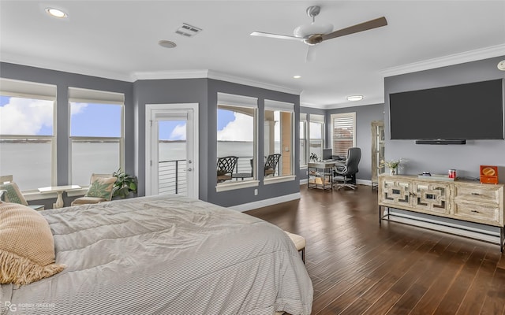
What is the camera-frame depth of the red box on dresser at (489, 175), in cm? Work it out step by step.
Opposite edges: (488, 165), (488, 183)
True span across the line of sight ≈ 24.1 cm
Span in the image = 183 - 165 = 18 px
Focal length ≈ 260 px
Depth = focal length × true span / span in the image = 260 × 24.1 / 18 = 348.1 cm
